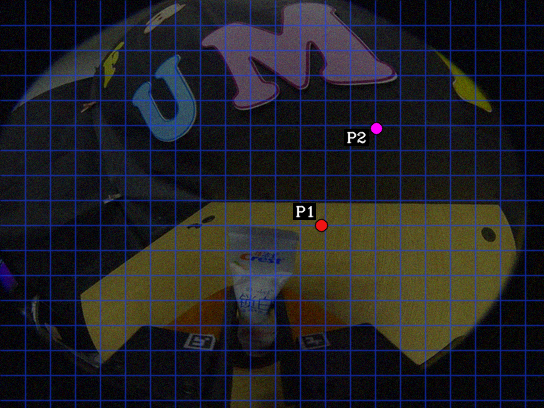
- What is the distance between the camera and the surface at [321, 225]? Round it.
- 41 centimetres
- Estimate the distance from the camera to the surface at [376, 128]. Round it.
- 29 centimetres
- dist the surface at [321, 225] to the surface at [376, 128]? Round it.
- 27 centimetres
